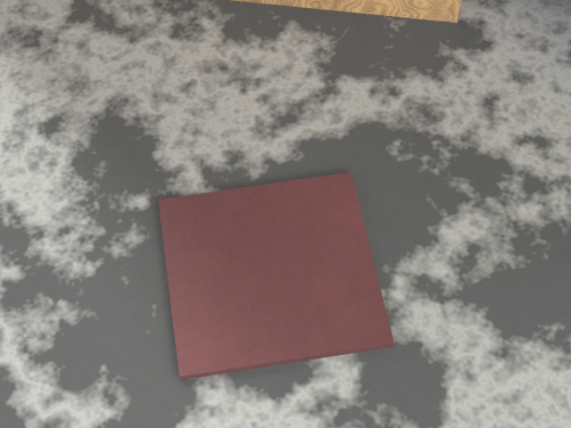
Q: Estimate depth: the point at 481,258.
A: 387 mm
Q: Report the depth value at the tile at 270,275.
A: 380 mm
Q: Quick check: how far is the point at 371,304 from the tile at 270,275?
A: 38 mm
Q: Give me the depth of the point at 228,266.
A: 383 mm
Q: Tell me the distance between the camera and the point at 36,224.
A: 398 mm
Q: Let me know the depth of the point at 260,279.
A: 380 mm
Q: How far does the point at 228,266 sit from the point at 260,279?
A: 13 mm
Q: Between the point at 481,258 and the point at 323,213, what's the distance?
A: 61 mm
